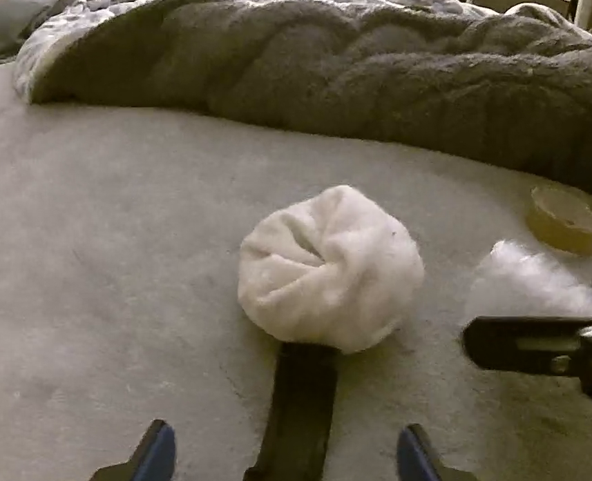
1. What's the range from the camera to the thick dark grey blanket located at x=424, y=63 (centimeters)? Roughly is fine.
About 28cm.
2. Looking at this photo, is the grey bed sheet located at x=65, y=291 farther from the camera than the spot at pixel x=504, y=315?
Yes.
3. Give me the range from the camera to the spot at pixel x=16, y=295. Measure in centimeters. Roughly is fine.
About 17cm.
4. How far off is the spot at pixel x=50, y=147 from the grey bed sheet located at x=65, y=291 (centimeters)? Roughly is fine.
About 19cm.
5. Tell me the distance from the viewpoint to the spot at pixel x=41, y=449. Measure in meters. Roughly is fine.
About 0.11m.
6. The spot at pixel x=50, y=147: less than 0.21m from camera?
No.
